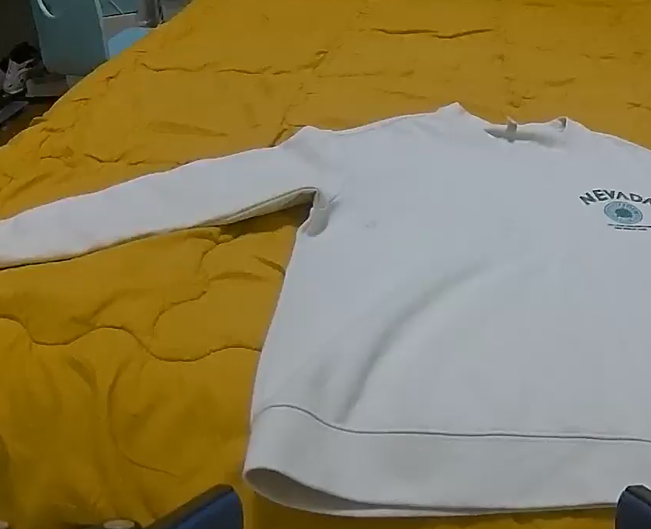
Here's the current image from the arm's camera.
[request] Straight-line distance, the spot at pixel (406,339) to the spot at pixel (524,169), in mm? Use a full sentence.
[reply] The actual distance between the spot at pixel (406,339) and the spot at pixel (524,169) is close to 344 mm.
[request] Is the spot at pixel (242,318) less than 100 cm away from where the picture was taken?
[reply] Yes.
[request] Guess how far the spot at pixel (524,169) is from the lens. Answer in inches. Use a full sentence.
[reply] Looking through the camera, the spot at pixel (524,169) is about 25.2 in away.
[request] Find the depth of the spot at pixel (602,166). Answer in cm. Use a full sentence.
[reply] The distance between the lens and the spot at pixel (602,166) is 65.2 cm.
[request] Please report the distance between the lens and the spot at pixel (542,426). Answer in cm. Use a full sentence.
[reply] Seen from the camera, the spot at pixel (542,426) lies at a depth of 33.3 cm.
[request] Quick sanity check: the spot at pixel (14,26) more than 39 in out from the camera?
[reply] Yes.
